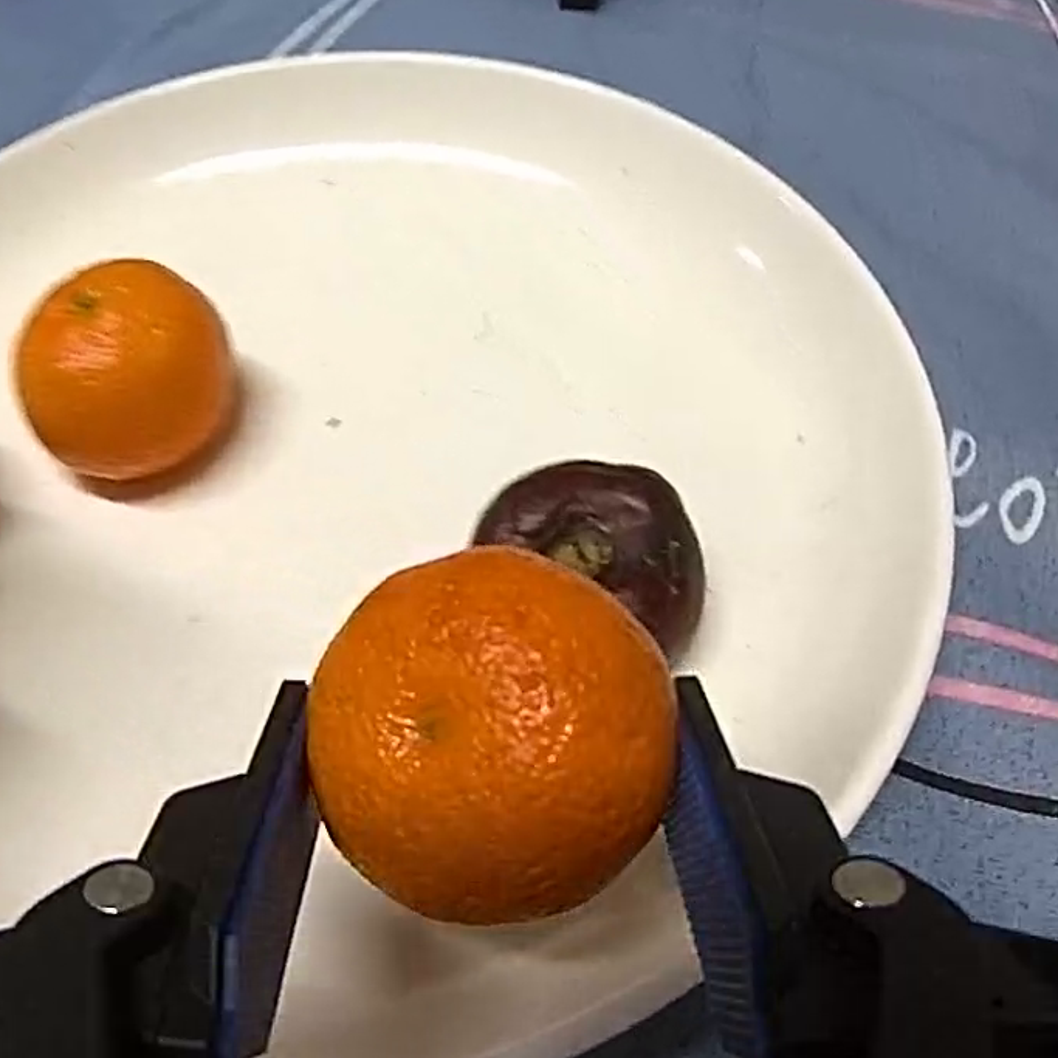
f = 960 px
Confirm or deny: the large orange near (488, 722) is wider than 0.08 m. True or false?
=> false
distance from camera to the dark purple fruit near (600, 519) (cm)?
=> 16 cm
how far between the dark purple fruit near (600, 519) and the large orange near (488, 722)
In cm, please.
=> 7 cm
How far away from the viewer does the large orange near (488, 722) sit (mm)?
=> 93 mm
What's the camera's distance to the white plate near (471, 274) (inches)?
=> 9 in
